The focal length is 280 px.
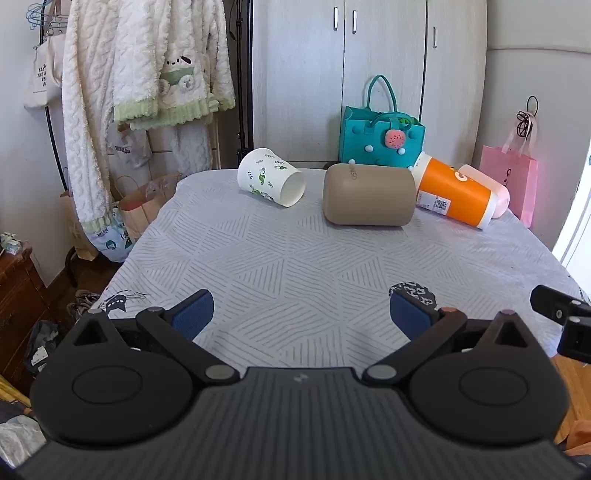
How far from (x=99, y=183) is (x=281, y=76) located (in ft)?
2.432

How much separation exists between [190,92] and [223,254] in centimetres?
59.4

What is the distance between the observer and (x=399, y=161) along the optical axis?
3.028ft

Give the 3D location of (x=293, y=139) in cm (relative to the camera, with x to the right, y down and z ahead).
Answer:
(-2.0, -35.7, 105.6)

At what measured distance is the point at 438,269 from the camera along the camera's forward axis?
0.903 feet

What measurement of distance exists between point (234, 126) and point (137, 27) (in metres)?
0.813

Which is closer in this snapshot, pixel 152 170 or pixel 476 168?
pixel 476 168

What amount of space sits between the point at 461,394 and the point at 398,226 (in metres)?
0.319

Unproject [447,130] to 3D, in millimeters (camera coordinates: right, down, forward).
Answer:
(676, -450, 1062)

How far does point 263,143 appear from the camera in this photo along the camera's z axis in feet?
3.454

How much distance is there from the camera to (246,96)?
106.9cm

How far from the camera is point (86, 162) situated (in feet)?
2.076

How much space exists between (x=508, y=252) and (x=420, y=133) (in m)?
0.681

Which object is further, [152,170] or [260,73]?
[152,170]

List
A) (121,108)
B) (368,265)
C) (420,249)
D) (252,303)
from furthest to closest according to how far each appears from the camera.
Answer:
(121,108)
(420,249)
(368,265)
(252,303)

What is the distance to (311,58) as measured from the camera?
2.913 feet

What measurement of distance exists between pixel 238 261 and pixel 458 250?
10.31 inches

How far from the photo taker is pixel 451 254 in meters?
0.296

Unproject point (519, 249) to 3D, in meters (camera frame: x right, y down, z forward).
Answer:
(0.326, 0.030, 0.310)

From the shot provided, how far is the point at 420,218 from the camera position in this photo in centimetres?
36.9

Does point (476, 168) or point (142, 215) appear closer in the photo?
point (142, 215)

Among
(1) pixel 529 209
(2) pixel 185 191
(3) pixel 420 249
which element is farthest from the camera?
(1) pixel 529 209

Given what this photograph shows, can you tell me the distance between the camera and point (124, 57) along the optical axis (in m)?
0.466
